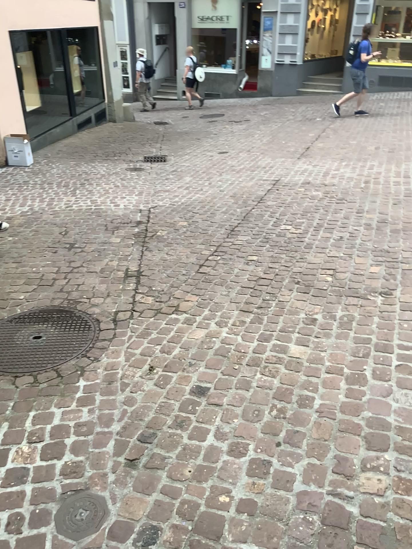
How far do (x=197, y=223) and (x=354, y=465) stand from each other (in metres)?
3.17

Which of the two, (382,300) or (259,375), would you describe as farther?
(382,300)

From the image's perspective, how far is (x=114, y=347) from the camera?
2.70m

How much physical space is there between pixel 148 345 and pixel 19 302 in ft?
3.68

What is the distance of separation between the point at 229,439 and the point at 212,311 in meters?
1.12

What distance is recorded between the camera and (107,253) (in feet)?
13.1

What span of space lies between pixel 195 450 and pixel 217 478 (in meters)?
0.17

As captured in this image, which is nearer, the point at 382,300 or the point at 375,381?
the point at 375,381

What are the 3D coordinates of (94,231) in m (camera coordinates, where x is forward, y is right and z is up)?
(4.48, -1.09, 0.36)

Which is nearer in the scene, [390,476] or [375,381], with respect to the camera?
[390,476]

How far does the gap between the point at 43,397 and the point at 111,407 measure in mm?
372

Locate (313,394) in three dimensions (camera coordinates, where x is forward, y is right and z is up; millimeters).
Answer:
(2170, 515, -600)

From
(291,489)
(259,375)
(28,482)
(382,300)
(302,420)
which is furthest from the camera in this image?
(382,300)

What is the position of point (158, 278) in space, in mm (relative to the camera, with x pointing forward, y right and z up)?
(3508, -357, -79)

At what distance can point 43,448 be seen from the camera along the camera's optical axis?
1997 millimetres

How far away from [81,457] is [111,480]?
20cm

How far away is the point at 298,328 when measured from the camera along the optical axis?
269 cm

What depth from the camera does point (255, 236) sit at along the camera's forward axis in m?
4.15

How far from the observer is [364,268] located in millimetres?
3330

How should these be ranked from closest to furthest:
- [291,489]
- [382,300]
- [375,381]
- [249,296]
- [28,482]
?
[291,489] < [28,482] < [375,381] < [382,300] < [249,296]

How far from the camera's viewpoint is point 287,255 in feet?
12.1

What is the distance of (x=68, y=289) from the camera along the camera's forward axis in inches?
133

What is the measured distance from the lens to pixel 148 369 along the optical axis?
249 centimetres
